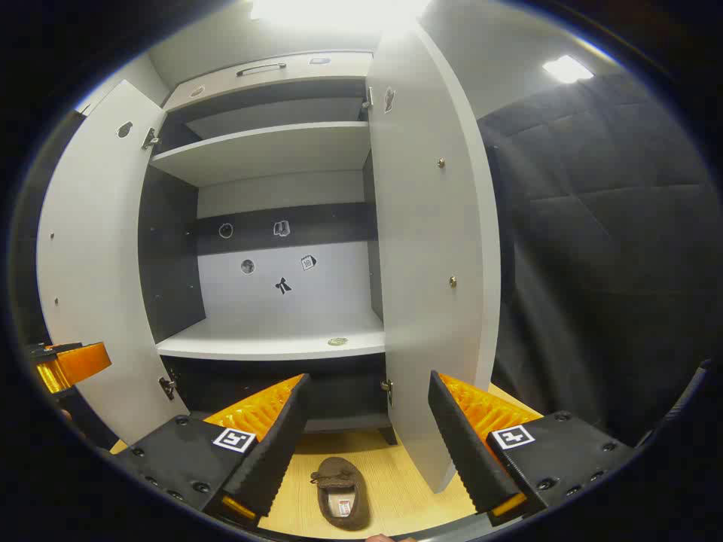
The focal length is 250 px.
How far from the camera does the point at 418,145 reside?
178 mm

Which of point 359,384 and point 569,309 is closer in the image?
point 359,384

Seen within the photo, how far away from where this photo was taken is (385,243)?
31.4 centimetres

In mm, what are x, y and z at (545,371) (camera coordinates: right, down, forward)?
(713, 439, 650)

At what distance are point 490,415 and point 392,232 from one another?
242 millimetres

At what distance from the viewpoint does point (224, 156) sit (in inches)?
16.71

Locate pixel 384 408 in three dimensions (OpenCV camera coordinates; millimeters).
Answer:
(44, 311, 405)

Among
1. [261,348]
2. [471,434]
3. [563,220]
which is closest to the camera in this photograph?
[471,434]

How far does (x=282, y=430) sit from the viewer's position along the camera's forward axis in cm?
8.1

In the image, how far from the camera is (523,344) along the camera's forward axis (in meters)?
0.792

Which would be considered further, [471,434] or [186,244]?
[186,244]

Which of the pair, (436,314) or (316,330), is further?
(316,330)

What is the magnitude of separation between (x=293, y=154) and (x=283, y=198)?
0.156 meters

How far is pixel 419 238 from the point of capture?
7.99 inches

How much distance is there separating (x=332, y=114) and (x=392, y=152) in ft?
1.352

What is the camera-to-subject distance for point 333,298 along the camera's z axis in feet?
2.100

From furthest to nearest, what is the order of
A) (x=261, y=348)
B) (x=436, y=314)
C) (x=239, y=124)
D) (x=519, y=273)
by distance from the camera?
(x=519, y=273) → (x=239, y=124) → (x=261, y=348) → (x=436, y=314)

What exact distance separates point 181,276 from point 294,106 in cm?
55.9

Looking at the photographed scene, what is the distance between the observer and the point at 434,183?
0.162m

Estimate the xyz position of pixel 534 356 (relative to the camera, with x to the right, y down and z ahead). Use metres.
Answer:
(0.692, 0.386, 0.723)

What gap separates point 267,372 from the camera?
0.551 meters

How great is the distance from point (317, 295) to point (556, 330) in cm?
84.7

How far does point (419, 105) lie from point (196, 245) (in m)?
0.677
